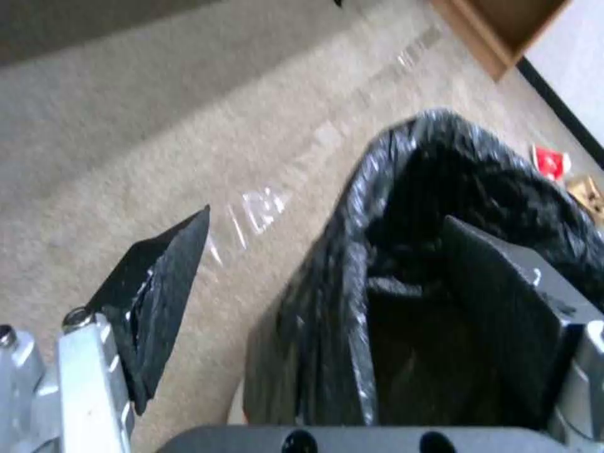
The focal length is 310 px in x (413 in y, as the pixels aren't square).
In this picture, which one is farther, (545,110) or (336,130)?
(545,110)

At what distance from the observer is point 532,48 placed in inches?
56.55

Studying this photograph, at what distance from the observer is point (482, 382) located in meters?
0.276

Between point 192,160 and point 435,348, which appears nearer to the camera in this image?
point 435,348

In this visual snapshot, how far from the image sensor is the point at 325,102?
65.8 cm

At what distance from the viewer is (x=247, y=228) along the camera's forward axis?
45.0 cm

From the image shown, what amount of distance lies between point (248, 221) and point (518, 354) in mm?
392

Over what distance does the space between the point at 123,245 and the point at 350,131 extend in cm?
46.1

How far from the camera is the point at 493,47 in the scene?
1226 millimetres

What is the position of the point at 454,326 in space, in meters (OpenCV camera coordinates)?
(0.145, 0.072, 0.291)

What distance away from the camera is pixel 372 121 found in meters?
0.711

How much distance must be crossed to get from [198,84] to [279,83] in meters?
0.164

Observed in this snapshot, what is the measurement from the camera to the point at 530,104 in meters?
1.355

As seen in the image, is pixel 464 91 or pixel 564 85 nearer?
pixel 464 91

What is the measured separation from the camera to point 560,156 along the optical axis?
1040mm

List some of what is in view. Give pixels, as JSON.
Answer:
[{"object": "trash bin", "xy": [352, 264]}]

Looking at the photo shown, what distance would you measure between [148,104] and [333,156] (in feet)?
1.070

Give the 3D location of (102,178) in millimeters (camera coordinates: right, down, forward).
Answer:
(-248, -44, 381)
